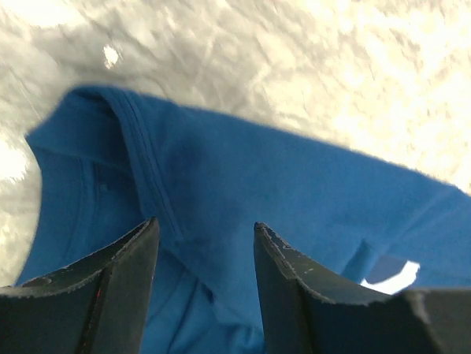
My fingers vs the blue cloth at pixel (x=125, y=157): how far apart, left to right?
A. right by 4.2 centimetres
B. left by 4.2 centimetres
B
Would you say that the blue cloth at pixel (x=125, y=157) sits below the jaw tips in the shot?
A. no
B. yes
A
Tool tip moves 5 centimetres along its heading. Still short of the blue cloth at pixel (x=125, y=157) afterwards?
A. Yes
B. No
B
